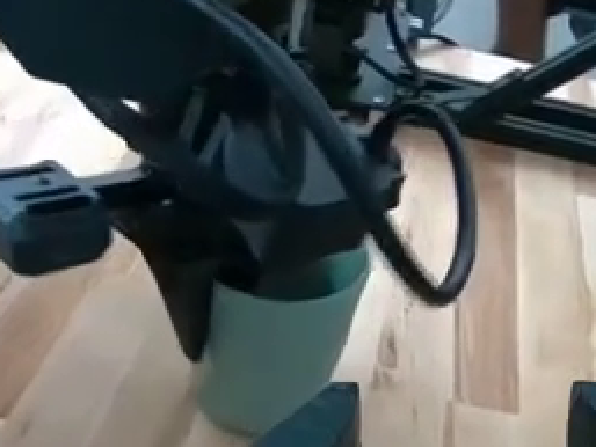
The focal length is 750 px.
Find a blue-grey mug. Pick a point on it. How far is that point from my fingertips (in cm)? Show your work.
Where the fingertips would meet: pixel (475, 418), depth ≈ 11.0 cm
Blue-grey mug: pixel (279, 323), depth ≈ 33.5 cm
Forward = object depth - fingertip depth = 33.5 - 11.0 = 22.5 cm
Right of the fingertips ≈ -6.6 cm
Down from the fingertips ≈ -0.3 cm
Total distance = sqrt(forward^2 + right^2 + down^2) = sqrt(22.5^2 + (-6.6)^2 + (-0.3)^2) = 23.4 cm
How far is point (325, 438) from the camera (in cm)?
8.4
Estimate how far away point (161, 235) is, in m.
0.296
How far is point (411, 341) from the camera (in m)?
0.470
